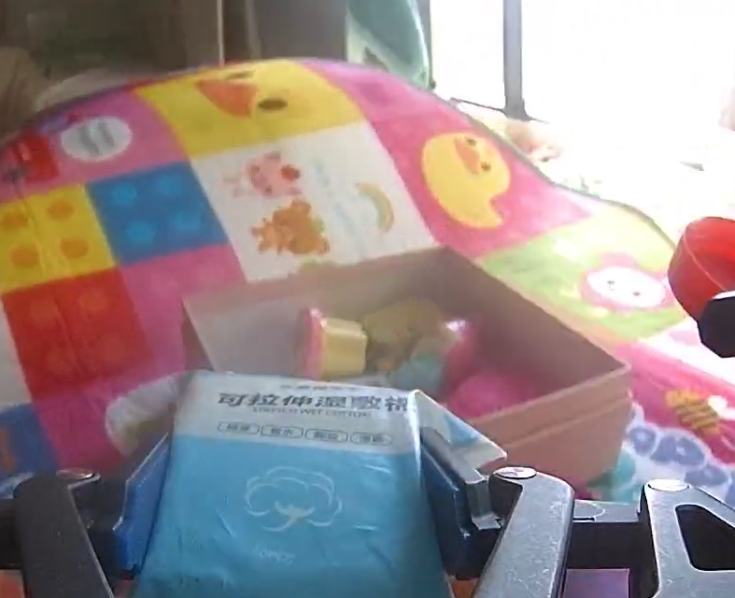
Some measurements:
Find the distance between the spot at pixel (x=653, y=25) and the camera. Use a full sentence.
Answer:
The range from the camera to the spot at pixel (x=653, y=25) is 212.6 cm.
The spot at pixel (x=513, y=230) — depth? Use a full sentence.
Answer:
The z-distance from the camera to the spot at pixel (x=513, y=230) is 70.1 cm.
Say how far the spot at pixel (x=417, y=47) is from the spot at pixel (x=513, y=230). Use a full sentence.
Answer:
The distance of the spot at pixel (x=417, y=47) from the spot at pixel (x=513, y=230) is about 105.1 cm.
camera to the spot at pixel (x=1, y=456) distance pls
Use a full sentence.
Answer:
The distance from the camera to the spot at pixel (x=1, y=456) is 37.8 cm.
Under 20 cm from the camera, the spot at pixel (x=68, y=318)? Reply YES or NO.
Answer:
NO
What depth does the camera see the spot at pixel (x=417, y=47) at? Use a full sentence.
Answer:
From the viewpoint of this photo, the spot at pixel (x=417, y=47) is 160.6 cm away.
